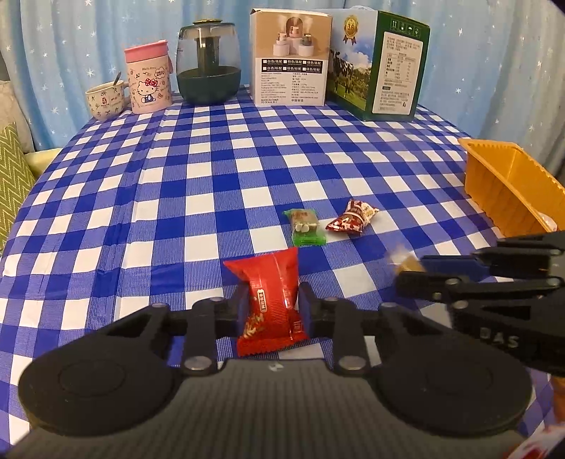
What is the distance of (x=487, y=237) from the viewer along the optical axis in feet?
0.77

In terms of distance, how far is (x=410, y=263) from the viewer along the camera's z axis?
0.566 ft

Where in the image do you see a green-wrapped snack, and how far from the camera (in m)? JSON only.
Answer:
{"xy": [305, 226], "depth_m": 0.218}

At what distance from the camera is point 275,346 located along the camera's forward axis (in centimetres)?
13.8

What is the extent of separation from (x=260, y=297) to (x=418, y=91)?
0.48m

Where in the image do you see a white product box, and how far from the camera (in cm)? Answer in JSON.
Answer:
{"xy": [290, 57], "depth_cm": 39.7}

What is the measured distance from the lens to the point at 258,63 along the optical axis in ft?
1.31

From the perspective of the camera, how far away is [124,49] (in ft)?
1.95

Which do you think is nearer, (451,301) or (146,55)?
(451,301)

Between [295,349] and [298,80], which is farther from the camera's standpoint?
[298,80]

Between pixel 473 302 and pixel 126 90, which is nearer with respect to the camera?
pixel 473 302

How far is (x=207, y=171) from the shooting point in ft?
0.94

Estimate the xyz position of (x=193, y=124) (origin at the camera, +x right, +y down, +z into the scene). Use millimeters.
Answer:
(-129, -156, 384)

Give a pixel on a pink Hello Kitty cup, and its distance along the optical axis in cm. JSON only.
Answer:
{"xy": [148, 79], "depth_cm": 40.1}

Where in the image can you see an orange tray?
[509, 187]

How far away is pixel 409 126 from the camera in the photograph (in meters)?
0.42

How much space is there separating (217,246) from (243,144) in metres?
0.17

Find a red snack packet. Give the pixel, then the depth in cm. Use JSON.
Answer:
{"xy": [270, 300], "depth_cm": 14.1}

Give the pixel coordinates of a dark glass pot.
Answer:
(208, 64)

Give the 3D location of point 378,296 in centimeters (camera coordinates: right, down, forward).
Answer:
(7.9, 5.6, 18.5)

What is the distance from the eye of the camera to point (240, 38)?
602 mm

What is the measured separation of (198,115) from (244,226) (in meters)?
0.29

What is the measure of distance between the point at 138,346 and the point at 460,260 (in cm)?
18.2
